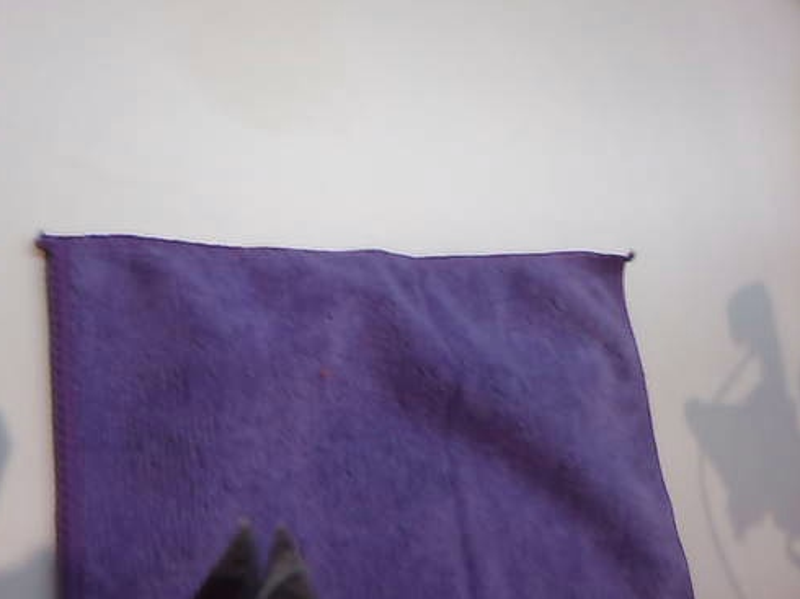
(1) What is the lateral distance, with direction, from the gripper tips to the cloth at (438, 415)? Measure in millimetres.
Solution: 48 mm right
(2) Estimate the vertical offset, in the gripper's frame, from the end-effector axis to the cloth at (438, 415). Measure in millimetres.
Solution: 109 mm down
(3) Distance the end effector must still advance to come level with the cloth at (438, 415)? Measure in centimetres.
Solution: 15.4 cm
